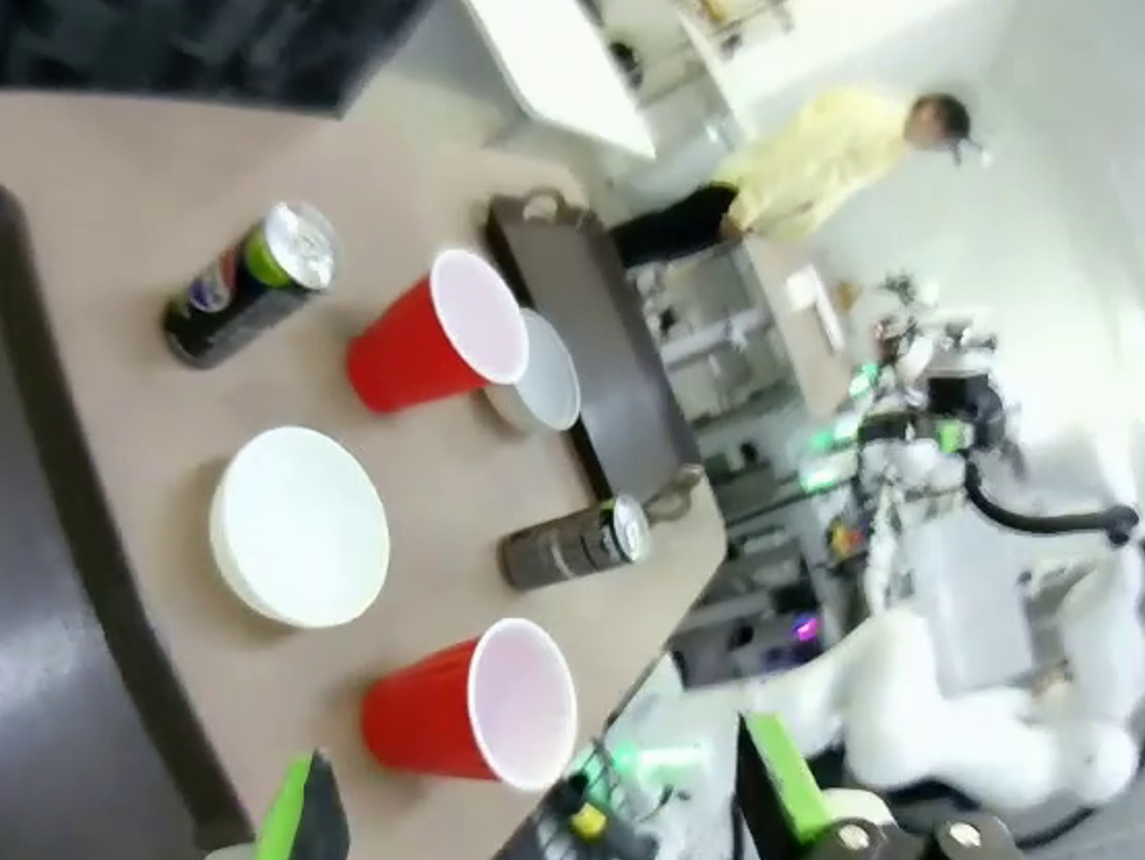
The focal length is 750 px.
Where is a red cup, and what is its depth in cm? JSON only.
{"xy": [449, 338], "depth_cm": 45.9}
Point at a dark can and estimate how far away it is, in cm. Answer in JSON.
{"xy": [280, 265], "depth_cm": 34.8}
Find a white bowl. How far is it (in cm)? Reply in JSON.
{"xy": [298, 524], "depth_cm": 39.2}
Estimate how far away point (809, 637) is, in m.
2.78
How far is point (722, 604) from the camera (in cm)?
271.1
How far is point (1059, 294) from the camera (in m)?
3.14
